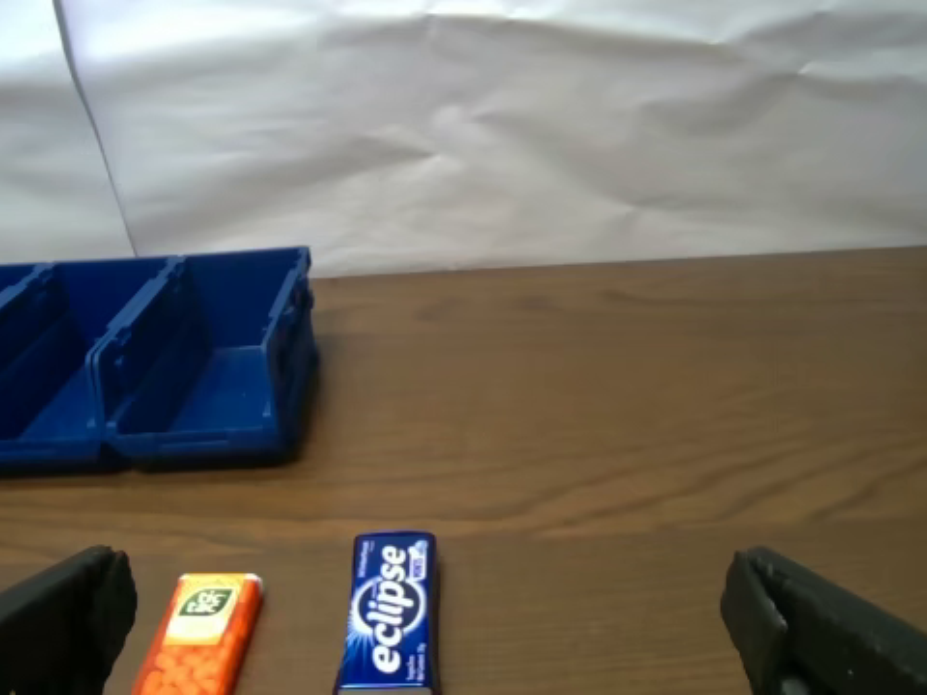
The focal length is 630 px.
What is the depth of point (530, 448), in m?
0.39
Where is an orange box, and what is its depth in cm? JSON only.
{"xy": [197, 649], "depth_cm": 25.8}
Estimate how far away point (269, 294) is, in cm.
48.4
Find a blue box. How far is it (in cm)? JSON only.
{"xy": [205, 356], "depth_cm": 48.4}
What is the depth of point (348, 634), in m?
0.26
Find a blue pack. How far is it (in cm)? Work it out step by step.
Location: (391, 626)
Edge pixels: (350, 611), (433, 611)
Span in the image = 433 - 350 = 83 px
Real span ≈ 3.5 cm
Depth = focal length * real span / span in the image = 630 * 3.5 / 83 = 26.6 cm
